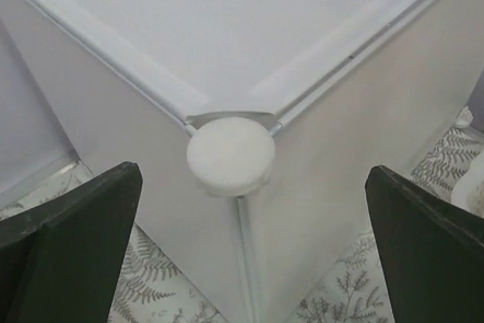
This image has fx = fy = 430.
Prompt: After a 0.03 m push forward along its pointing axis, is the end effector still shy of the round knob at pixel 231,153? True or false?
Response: False.

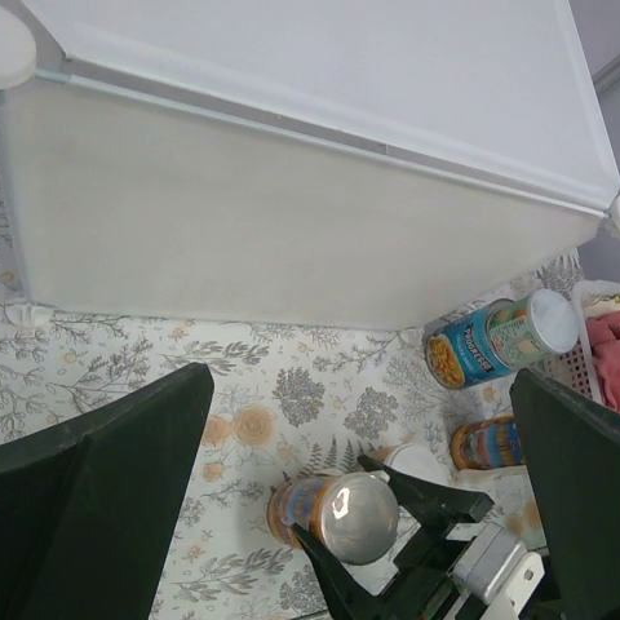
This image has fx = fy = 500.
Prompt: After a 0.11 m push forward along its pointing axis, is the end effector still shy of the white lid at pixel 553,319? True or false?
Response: True.

